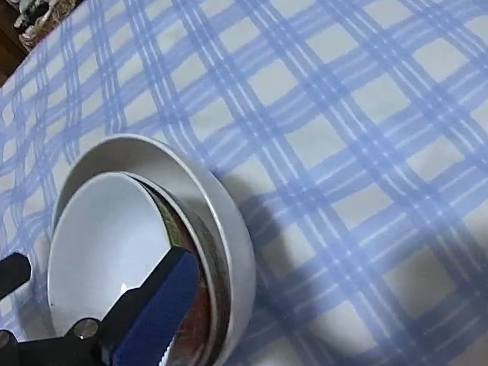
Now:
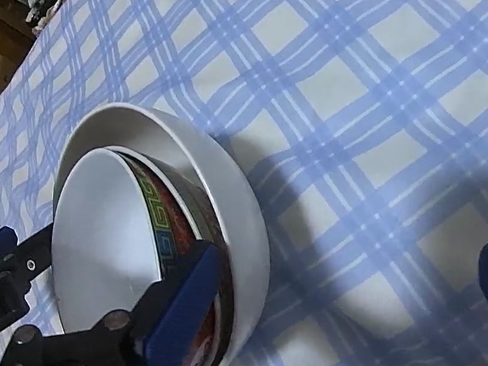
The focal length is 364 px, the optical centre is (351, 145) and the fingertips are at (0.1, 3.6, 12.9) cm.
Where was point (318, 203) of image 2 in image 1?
[298, 238]
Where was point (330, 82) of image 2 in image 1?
[314, 136]
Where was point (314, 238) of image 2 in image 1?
[293, 268]
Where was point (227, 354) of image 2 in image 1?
[216, 363]
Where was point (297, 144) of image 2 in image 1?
[282, 187]
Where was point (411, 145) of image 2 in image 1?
[381, 196]
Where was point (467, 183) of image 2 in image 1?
[425, 229]
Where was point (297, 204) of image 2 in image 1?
[280, 238]
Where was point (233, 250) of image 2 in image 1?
[231, 274]
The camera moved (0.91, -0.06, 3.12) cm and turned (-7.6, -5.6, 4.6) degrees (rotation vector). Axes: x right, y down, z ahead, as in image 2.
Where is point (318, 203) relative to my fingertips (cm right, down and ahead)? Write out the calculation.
In image 1: (298, 238)
Lens distortion: small
Without the rotation = (298, 238) rotated by (7.6, 5.6, -4.6) degrees = (340, 190)
Parallax in x = 340 - 318 = 22 px
Pixels from centre = 340 - 351 = -11 px
Depth = (focal length * move right - pixels from centre * move ahead) / parallax = (364 * 0.91 - (-11) * 3.12) / 22 = (331.24 - (-34.32)) / 22 = 365.56 / 22 = 16.6 cm
Right of the camera = (x - centre x) * depth / focal length = (318 - 351) * 16.6 / 364 = -1.5 cm
Down from the camera = (y - centre y) * depth / focal length = (203 - 145) * 16.6 / 364 = 2.6 cm
From the fingertips = (right, down, depth) - fingertips = (-1.5, 2.6, 16.6) - (0.1, 3.6, 12.9) = (-1.6, -1.0, 3.7) cm
Between the fingers? no
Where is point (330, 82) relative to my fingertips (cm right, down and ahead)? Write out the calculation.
In image 1: (314, 136)
Lens distortion: small
Without the rotation = (314, 136) rotated by (7.6, 5.6, -4.6) degrees = (347, 89)
Parallax in x = 347 - 330 = 17 px
Pixels from centre = 347 - 351 = -4 px
Depth = (focal length * move right - pixels from centre * move ahead) / parallax = (364 * 0.91 - (-4) * 3.12) / 17 = (331.24 - (-12.48)) / 17 = 343.72 / 17 = 20.2 cm
Right of the camera = (x - centre x) * depth / focal length = (330 - 351) * 20.2 / 364 = -1.2 cm
Down from the camera = (y - centre y) * depth / focal length = (82 - 145) * 20.2 / 364 = -3.5 cm
From the fingertips = (right, down, depth) - fingertips = (-1.2, -3.5, 20.2) - (0.1, 3.6, 12.9) = (-1.3, -7.1, 7.3) cm
Between the fingers? no
